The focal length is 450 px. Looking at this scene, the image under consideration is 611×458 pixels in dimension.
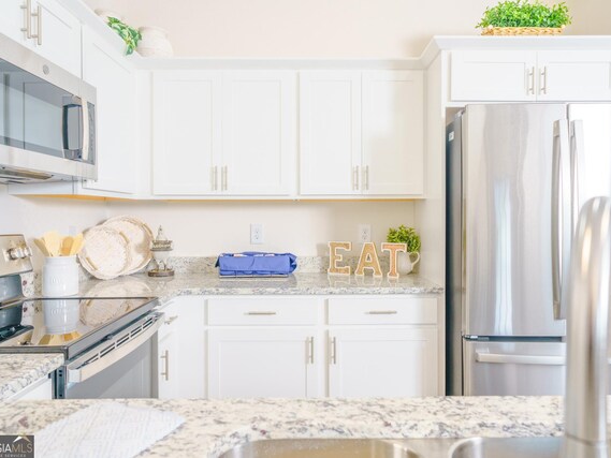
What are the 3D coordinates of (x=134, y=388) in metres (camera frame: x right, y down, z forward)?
(-0.63, 0.59, 1.66)

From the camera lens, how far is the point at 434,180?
7.78 ft

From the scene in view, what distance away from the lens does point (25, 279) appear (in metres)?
1.99

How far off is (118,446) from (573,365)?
536 millimetres

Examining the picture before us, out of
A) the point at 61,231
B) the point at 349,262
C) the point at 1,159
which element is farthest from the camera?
the point at 349,262

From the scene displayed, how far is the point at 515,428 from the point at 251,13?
2812 millimetres

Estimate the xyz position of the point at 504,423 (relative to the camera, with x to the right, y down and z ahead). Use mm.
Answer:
(303, 296, 675)

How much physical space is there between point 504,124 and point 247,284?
4.79ft

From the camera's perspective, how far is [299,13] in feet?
9.29

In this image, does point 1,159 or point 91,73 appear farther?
point 91,73

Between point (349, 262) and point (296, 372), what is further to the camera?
point (349, 262)

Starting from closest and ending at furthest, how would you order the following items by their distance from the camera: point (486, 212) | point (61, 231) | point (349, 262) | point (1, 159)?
point (1, 159)
point (486, 212)
point (61, 231)
point (349, 262)

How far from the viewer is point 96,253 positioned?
2518 mm

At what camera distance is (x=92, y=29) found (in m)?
2.02

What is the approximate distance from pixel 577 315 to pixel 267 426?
1.50 ft

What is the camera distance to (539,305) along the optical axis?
1946 mm

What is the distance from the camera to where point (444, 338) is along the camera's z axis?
7.24ft

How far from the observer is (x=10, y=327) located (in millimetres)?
1452

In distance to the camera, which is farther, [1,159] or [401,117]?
[401,117]

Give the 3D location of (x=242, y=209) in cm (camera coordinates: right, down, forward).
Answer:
(-41, -12, 287)

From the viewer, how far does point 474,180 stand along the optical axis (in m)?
1.99

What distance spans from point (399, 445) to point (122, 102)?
89.7 inches

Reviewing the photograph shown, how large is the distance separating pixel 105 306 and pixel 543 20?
8.02 ft
